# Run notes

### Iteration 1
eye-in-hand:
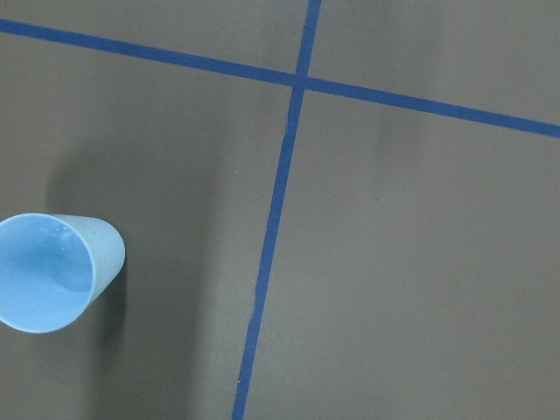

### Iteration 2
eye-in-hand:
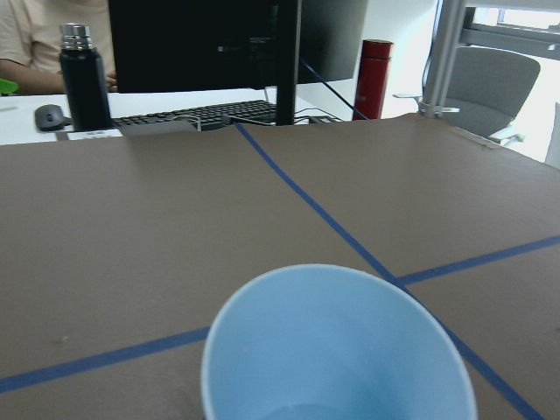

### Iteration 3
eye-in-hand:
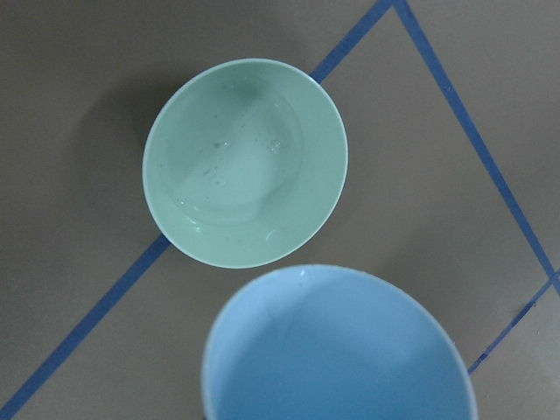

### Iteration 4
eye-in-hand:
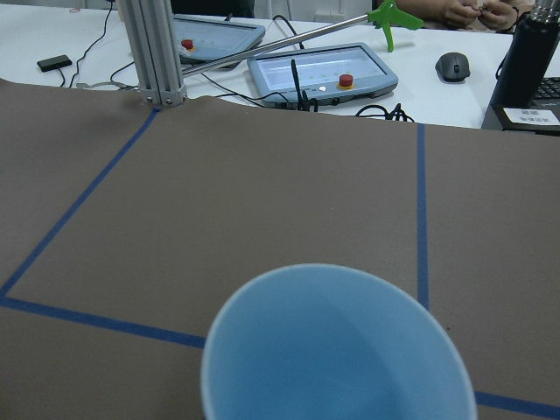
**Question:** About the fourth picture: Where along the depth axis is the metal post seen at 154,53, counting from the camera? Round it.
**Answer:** The distance between the camera and the metal post seen at 154,53 comes out to 0.60 m.

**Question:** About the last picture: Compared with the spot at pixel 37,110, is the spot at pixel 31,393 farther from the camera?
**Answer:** no

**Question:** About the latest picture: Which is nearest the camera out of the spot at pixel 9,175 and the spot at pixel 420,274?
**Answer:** When the spot at pixel 9,175 and the spot at pixel 420,274 are compared by distance to the camera, the closer is the spot at pixel 420,274.

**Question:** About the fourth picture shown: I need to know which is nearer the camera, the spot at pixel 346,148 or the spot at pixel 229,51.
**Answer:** In the depth comparison of the spot at pixel 346,148 and the spot at pixel 229,51, the closer one is the spot at pixel 346,148.

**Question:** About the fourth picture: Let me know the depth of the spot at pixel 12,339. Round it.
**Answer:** The distance from the camera to the spot at pixel 12,339 is 0.36 m.

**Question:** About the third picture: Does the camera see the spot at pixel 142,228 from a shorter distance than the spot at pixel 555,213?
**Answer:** yes

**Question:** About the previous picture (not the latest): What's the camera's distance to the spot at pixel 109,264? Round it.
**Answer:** The spot at pixel 109,264 is at a depth of 0.26 m.

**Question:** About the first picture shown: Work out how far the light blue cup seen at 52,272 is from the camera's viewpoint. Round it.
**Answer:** Relative to the camera, the light blue cup seen at 52,272 sits at a depth of 0.33 m.

